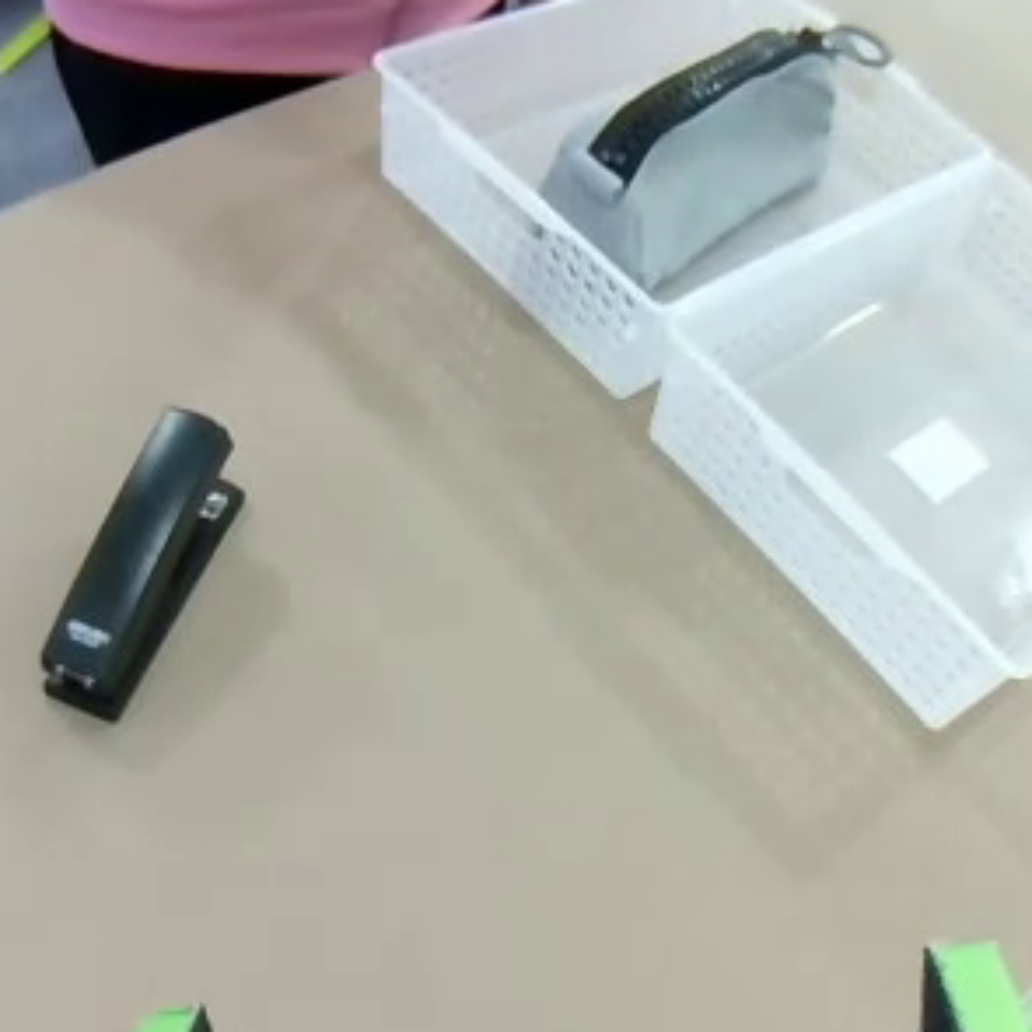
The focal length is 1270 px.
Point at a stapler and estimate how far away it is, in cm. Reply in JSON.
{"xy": [141, 554], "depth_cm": 46.2}
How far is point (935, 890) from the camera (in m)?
0.50
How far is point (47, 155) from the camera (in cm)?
191.7
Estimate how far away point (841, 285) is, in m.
0.61
